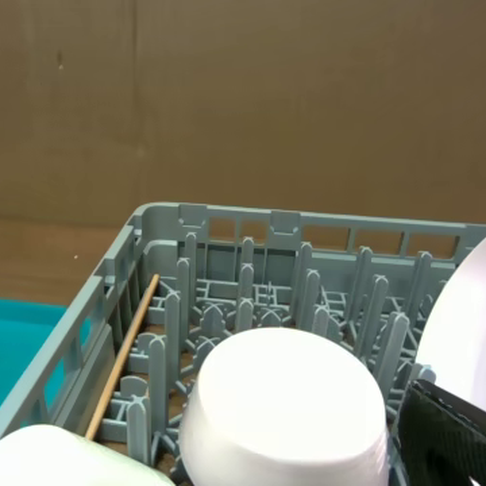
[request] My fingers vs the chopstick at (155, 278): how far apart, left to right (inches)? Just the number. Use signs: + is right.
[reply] -1.4
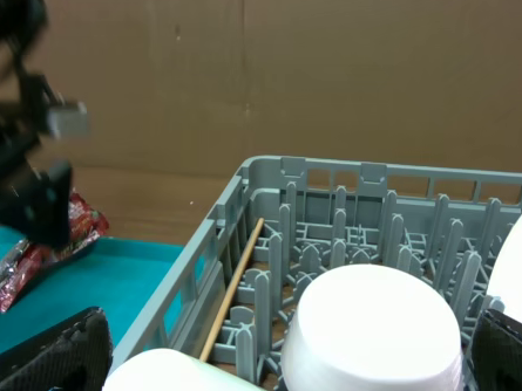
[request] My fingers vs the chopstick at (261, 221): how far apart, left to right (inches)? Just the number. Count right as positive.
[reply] -1.5
